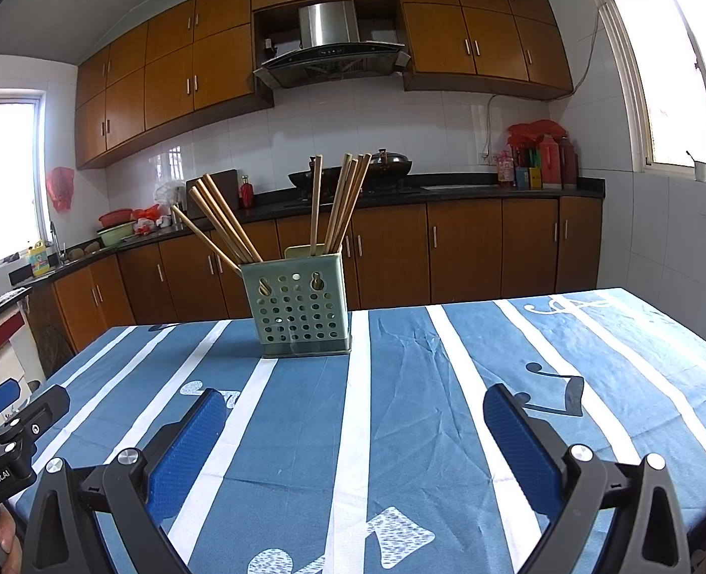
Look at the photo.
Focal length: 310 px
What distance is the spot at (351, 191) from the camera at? ~33.5 centimeters
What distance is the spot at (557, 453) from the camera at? ~6.2 centimeters
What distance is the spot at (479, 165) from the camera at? ~189.1 centimeters
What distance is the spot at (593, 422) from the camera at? ~22.0 centimeters
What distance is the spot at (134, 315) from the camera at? ~169.8 centimeters
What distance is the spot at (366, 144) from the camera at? ~188.2 centimeters
